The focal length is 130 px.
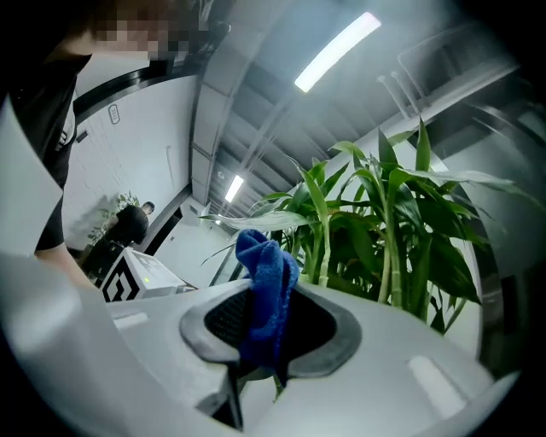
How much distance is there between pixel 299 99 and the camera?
136.4 centimetres

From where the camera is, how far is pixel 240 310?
3.05 inches

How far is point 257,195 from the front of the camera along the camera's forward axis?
3335 mm

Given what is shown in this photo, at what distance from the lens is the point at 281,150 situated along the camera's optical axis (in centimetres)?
213.5

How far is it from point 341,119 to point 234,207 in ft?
12.75

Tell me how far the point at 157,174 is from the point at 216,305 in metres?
3.66

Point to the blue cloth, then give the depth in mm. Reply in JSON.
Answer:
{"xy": [265, 289], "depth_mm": 80}

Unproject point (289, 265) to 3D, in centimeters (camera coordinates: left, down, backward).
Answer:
(-1.2, 3.8, -9.6)

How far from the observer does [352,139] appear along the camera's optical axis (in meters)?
1.52

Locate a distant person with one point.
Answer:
(129, 224)

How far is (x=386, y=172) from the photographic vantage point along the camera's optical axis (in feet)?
0.68

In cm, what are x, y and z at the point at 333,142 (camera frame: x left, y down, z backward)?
(-89.1, -112.5, -168.9)

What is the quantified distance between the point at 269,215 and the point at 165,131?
3.10 m

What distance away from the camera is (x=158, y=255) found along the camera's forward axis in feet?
12.39

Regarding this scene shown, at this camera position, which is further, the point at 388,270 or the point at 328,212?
the point at 328,212

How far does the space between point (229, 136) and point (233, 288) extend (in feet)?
9.41

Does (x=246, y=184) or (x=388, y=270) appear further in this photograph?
(x=246, y=184)

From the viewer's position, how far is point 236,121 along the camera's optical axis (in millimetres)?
1947

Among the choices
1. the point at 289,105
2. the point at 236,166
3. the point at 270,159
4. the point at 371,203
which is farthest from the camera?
the point at 236,166
